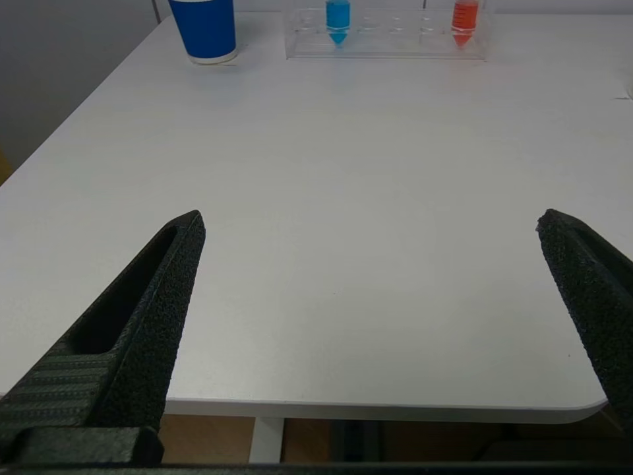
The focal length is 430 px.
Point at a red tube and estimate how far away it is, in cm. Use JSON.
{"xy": [464, 20], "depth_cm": 50.5}
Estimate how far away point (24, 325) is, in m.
0.249
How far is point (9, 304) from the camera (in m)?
0.260
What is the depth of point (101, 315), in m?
0.083
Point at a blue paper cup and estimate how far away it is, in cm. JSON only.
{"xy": [206, 30], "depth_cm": 47.8}
